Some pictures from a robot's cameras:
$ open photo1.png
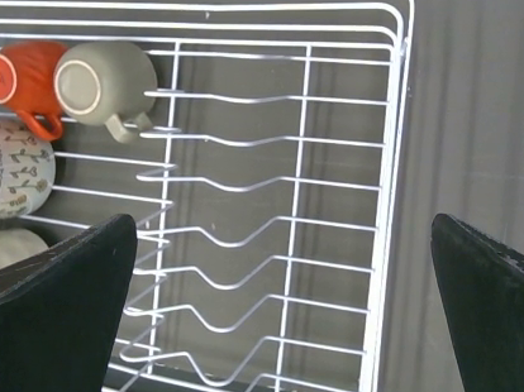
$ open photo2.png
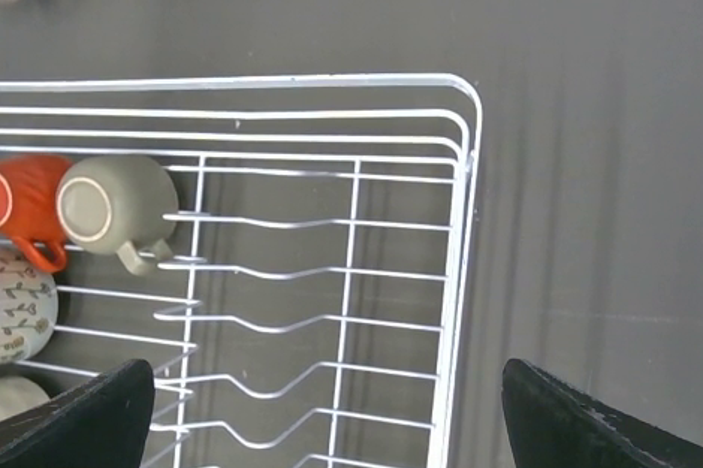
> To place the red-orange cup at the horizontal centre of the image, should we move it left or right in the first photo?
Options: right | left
right
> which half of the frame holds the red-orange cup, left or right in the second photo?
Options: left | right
left
